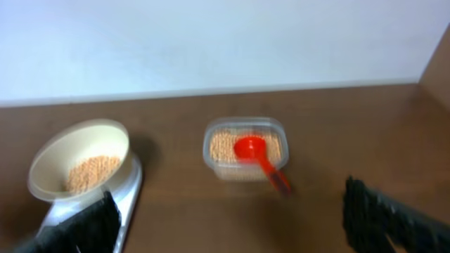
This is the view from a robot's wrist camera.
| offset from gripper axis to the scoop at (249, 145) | Right by 49mm, then down by 150mm |
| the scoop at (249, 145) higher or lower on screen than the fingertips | Higher |
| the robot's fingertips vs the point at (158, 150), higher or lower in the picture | Lower |
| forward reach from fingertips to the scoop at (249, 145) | 320mm |
